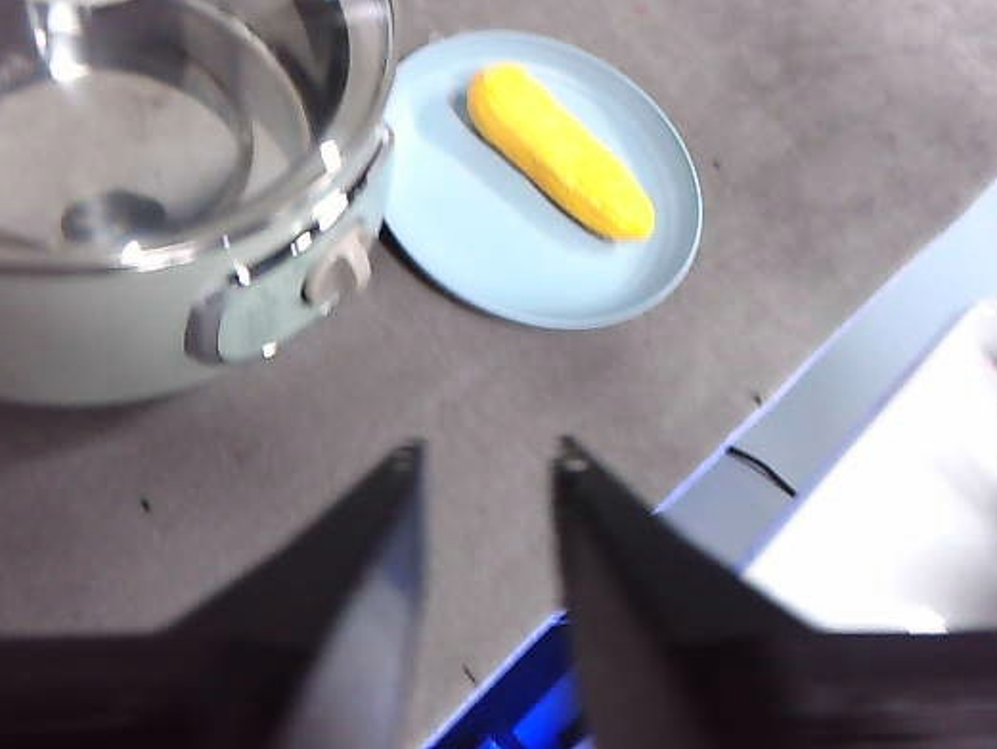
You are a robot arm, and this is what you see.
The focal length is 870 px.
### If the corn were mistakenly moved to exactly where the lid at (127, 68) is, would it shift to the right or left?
left

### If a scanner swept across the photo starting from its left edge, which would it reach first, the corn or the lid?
the lid

